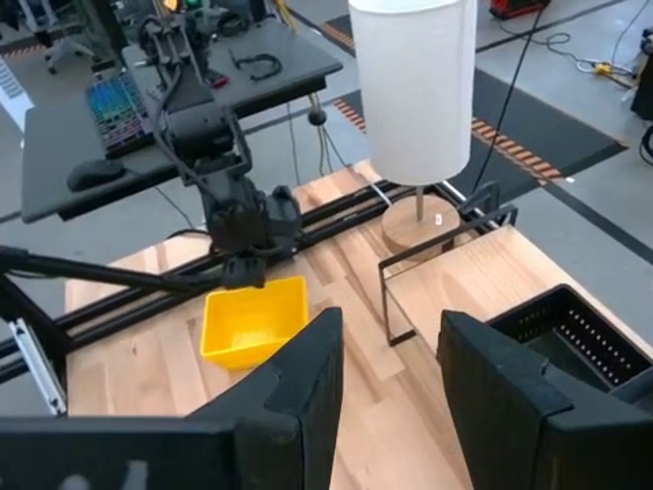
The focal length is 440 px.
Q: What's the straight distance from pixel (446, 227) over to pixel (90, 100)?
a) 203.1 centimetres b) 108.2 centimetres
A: b
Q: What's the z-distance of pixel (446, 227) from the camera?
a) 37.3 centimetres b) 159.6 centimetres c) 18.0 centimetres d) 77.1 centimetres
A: d
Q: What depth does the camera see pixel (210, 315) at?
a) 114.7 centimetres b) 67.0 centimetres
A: b
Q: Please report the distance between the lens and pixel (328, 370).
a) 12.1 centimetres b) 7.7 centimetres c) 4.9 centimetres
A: b
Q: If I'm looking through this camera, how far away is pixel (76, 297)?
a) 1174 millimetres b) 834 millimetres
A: b
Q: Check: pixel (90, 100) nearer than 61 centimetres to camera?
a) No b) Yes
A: a
